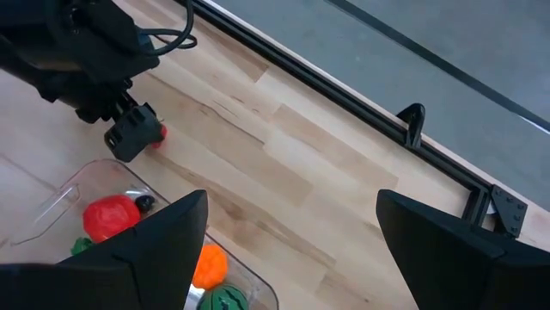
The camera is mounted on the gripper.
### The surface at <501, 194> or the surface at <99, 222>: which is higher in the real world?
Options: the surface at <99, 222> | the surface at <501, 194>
the surface at <99, 222>

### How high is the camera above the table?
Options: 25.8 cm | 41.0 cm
41.0 cm

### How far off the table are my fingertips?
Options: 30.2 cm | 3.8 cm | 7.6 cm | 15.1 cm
30.2 cm

